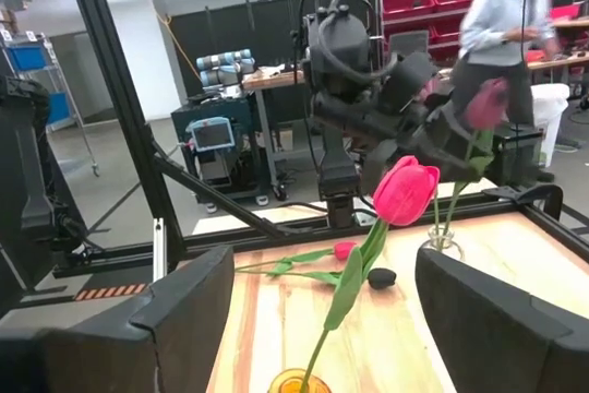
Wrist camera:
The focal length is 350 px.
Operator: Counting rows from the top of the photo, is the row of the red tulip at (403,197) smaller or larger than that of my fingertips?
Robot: smaller
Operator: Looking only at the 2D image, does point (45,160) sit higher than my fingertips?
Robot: yes
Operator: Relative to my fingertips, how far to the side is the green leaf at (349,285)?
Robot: right 1.1 inches
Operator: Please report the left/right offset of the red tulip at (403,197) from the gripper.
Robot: right 2.2 inches
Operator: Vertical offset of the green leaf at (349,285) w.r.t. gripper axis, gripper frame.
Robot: down 3.5 inches
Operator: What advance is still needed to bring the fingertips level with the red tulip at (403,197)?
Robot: about 4.1 inches
